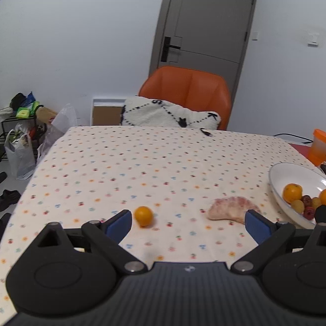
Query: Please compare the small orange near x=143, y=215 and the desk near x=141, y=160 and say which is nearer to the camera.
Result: The small orange
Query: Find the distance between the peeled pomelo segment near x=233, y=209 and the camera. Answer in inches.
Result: Roughly 10.4 inches
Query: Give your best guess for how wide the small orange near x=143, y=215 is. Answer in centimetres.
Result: Roughly 2.4 centimetres
